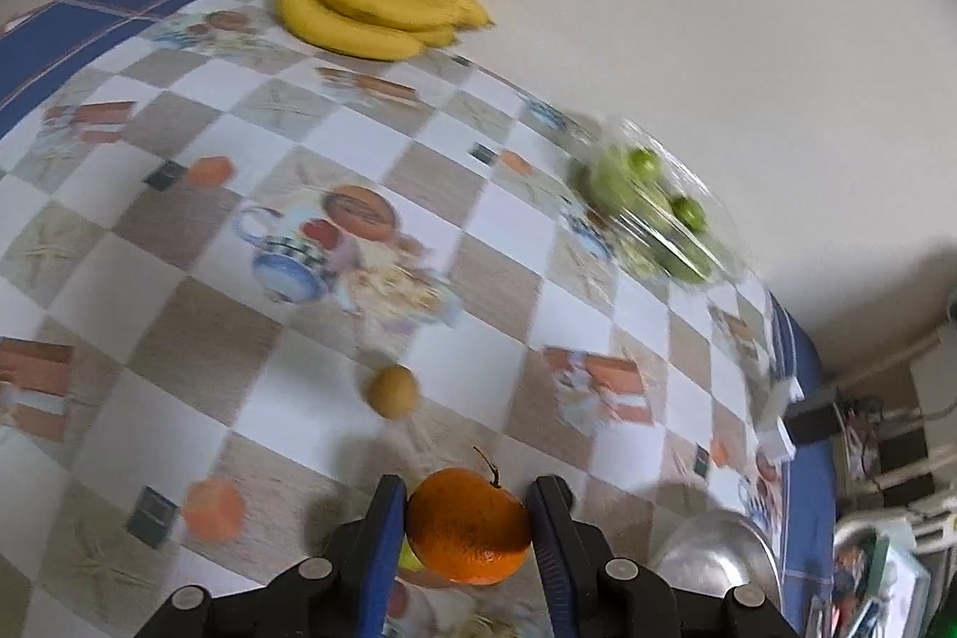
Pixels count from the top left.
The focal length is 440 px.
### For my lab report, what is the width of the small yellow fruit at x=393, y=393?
roughly 2.6 cm

